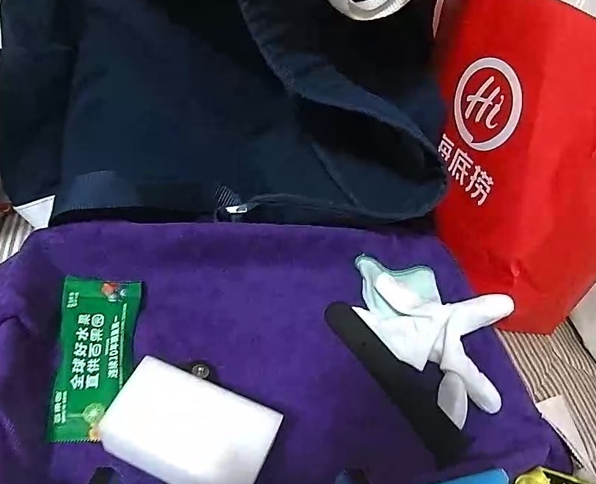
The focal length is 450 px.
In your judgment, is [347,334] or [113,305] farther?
[347,334]

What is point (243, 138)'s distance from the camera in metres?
0.38

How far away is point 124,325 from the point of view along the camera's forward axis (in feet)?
0.88

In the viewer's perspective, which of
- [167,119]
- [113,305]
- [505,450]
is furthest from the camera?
[167,119]

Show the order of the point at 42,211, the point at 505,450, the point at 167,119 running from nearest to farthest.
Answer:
the point at 505,450, the point at 42,211, the point at 167,119

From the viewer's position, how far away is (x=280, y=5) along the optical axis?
26.4 cm

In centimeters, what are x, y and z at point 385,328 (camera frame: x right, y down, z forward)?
(6.2, 5.8, 30.6)

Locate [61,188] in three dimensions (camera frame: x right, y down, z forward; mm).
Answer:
(-165, -47, 293)

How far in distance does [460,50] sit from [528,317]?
0.25 m

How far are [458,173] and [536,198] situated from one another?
9.3 centimetres

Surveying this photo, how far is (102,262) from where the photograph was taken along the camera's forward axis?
0.979 ft

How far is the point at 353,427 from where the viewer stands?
258 mm

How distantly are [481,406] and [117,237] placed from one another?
11.06 inches

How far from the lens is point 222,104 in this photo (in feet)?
1.20

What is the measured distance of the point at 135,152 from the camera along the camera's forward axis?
0.33 metres

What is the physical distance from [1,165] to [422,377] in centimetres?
35.4

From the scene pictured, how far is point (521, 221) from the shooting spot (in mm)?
322

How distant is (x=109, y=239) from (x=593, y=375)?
0.46m

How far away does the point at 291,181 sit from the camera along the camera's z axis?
383 millimetres

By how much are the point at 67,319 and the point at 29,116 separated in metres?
0.17

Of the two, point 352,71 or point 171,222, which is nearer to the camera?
point 171,222

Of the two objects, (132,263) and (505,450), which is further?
(132,263)

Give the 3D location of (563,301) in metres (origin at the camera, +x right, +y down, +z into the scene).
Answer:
(0.242, 0.036, 0.357)
